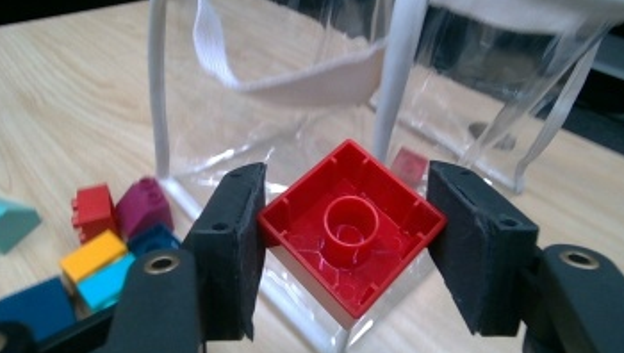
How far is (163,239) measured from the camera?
0.877ft

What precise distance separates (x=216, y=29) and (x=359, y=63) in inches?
3.97

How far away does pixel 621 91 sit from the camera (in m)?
1.737

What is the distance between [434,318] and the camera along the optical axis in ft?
0.831

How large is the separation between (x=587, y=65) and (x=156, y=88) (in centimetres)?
30.3

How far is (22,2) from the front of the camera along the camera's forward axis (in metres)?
1.065

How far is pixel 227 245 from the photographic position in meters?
0.068

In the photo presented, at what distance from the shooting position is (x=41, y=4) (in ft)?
3.639

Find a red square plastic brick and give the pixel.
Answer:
(348, 234)

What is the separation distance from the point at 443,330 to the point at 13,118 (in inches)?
16.11

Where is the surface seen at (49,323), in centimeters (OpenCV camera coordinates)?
(-14.0, 7.9, 20.9)

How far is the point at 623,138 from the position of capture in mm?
1643

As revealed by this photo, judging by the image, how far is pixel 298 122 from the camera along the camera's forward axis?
15.73 inches

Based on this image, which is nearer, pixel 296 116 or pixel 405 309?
pixel 405 309

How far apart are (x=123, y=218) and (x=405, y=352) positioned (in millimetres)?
204

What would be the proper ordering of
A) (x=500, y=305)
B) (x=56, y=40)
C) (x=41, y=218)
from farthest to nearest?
(x=56, y=40) > (x=41, y=218) > (x=500, y=305)

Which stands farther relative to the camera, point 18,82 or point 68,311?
point 18,82

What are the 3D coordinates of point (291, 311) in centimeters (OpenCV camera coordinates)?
(-1.2, 8.3, 24.1)
